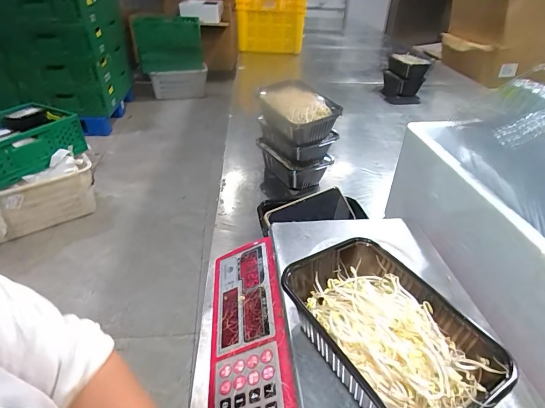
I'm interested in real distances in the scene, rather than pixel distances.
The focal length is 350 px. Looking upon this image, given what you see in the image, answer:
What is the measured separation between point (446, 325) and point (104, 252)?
1.97m

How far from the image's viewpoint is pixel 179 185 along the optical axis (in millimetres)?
2335

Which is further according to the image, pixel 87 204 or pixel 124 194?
pixel 124 194

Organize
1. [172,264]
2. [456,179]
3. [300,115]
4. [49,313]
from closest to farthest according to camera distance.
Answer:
[49,313], [456,179], [300,115], [172,264]

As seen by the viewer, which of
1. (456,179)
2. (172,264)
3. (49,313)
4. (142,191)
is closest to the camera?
(49,313)

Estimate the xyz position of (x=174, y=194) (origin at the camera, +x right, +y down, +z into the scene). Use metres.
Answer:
(-0.642, -0.065, 2.282)

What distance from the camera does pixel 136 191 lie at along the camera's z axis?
7.717ft

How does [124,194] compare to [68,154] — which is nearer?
[68,154]

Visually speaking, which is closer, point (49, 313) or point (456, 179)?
point (49, 313)

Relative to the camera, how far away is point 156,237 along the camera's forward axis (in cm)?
204.5

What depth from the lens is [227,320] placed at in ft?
1.45

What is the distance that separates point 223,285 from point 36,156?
6.107 ft

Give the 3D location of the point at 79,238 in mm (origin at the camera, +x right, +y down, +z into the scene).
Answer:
(-1086, 192, 1949)

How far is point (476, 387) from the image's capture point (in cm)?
27.1

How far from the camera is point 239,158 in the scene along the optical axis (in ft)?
3.22

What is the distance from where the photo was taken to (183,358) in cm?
137.1

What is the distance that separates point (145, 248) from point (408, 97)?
1.57 meters

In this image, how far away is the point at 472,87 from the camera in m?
1.25

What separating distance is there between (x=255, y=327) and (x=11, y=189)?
189.6 centimetres

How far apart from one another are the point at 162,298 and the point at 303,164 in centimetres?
128.9

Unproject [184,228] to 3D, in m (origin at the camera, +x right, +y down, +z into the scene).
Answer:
(-0.519, 0.147, 2.036)

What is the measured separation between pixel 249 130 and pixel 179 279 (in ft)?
3.40

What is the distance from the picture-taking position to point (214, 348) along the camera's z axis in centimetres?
41.4
